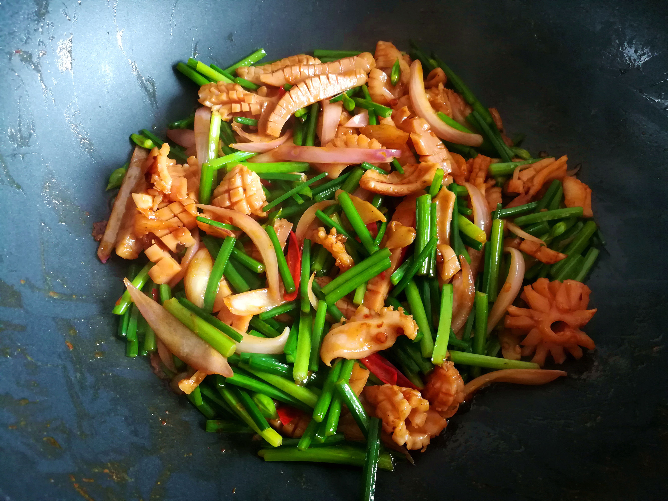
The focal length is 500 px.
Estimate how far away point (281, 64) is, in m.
0.312
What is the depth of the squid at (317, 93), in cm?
30.2
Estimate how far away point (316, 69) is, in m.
0.305
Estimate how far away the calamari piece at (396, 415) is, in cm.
24.8
